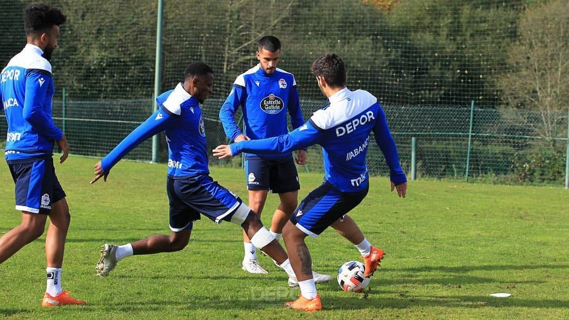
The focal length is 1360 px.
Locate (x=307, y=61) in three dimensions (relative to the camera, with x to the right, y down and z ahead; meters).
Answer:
(0.86, -3.62, 49.91)

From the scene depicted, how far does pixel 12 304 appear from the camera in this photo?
10555 millimetres

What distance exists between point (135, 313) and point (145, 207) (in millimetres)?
12296

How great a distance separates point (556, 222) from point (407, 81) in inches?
1072

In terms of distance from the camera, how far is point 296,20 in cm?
4984

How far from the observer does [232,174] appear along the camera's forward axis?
36.6 m

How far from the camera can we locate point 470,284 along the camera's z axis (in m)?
12.6

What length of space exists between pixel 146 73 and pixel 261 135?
38.8 m

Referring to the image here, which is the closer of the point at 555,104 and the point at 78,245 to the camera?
the point at 78,245

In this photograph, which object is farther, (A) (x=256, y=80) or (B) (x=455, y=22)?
(B) (x=455, y=22)

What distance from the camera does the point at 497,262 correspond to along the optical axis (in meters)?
14.7

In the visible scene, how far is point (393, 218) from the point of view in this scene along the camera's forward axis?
2137cm

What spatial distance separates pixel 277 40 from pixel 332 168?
321cm

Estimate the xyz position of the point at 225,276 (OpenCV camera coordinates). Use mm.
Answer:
(-567, 1114, 13016)

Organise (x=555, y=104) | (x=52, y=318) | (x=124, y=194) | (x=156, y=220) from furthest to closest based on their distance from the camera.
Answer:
(x=555, y=104), (x=124, y=194), (x=156, y=220), (x=52, y=318)

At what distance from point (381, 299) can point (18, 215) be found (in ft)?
31.0

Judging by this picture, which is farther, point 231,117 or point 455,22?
point 455,22

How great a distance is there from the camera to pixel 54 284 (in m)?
10.6

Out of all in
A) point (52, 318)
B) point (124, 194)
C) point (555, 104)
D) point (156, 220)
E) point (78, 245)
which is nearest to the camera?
point (52, 318)

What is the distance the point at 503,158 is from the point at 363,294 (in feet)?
94.5

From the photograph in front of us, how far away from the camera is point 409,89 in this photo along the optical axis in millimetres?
48844

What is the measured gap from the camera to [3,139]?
169ft

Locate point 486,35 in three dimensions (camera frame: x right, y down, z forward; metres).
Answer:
(7.40, -4.57, 49.81)
